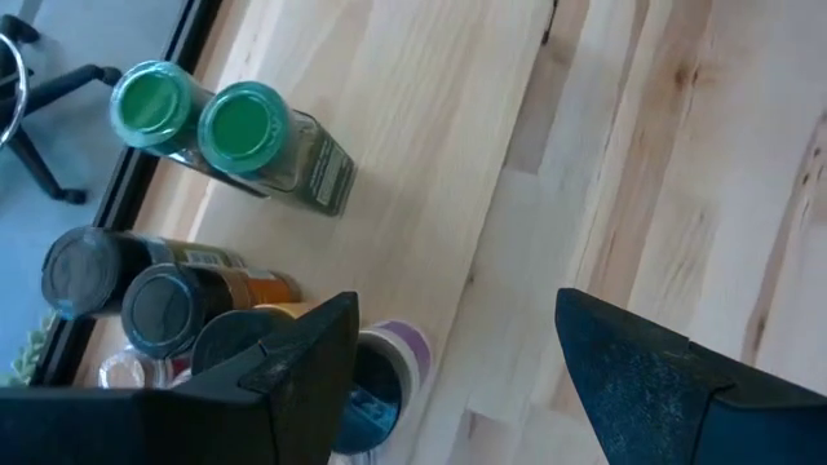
Quick one: is the green lid located at x=246, y=124 leftward of the tool tip? True or false?
Answer: True
Camera distance of the green-lidded spice jar located at x=265, y=142, in inches?
Answer: 7.4 in
Where does the black lid located at x=237, y=330 sit laterally compared with the fingertips, in inches?
Answer: Left 3.3 in
So if I just push forward from here, do I pass within 1.4 in of the green-lidded spice jar located at x=265, y=142? True or false?
Answer: False
if the hand moves 6 in straight ahead, does it still fall short of the green lid located at x=246, y=124
True or false?
Answer: False
